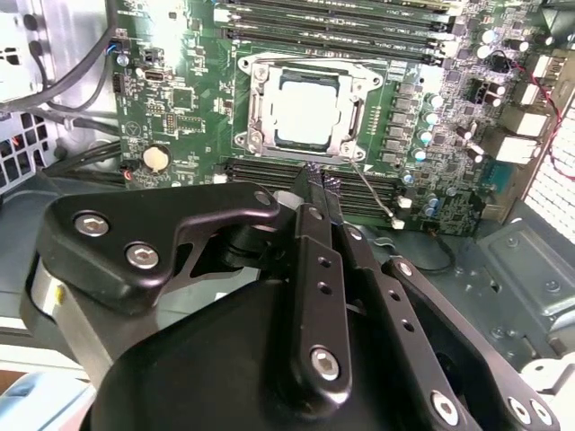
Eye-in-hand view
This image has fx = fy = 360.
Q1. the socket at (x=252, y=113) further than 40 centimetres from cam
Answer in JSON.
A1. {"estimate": false}

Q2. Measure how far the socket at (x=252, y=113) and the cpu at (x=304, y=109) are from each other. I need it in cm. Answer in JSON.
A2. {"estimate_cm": 3.9}

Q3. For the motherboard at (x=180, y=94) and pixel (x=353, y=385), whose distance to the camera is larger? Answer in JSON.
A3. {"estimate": "motherboard at (x=180, y=94)"}

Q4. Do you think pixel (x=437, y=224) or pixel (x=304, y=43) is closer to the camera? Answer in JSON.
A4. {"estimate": "pixel (x=304, y=43)"}

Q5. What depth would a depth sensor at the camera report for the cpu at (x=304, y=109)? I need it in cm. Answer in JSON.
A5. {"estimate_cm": 25.7}

